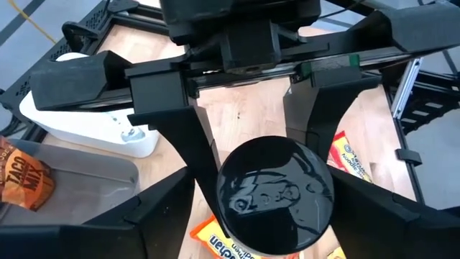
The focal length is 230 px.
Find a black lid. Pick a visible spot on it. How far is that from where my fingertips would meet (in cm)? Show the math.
Where the fingertips would meet: pixel (253, 172), depth: about 11.0 cm
Black lid: pixel (277, 194), depth: about 8.9 cm
Forward = object depth - fingertip depth = 8.9 - 11.0 = -2.1 cm
Right of the fingertips: about 0.7 cm
Down from the fingertips: about 0.5 cm
Distance = sqrt(forward^2 + right^2 + down^2) = sqrt((-2.1)^2 + 0.7^2 + 0.5^2) = 2.3 cm
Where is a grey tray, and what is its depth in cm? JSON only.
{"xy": [79, 169], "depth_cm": 37.3}
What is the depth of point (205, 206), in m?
0.39
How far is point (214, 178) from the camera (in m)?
0.12
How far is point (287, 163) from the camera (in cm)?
9.4
